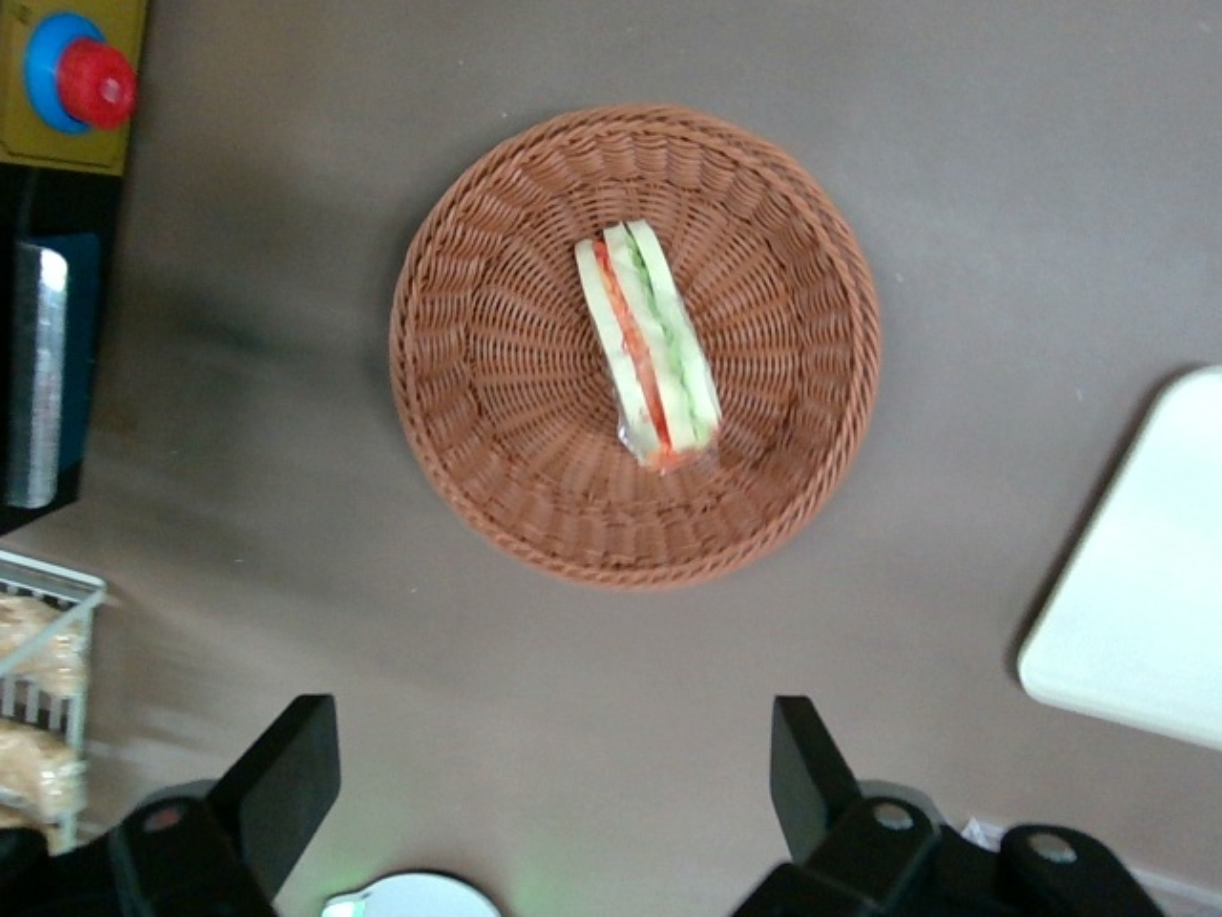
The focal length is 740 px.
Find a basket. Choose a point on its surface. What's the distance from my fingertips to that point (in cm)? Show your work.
Where the fingertips would meet: at (561, 705), depth ≈ 16.3 cm
Basket: at (499, 373), depth ≈ 49.3 cm
Forward = object depth - fingertip depth = 49.3 - 16.3 = 33.0 cm
Right of the fingertips ≈ -6.6 cm
Down from the fingertips ≈ -11.6 cm
Total distance = sqrt(forward^2 + right^2 + down^2) = sqrt(33.0^2 + (-6.6)^2 + (-11.6)^2) = 35.6 cm
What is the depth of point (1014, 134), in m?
0.441
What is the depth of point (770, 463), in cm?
49.4
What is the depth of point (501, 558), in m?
0.551
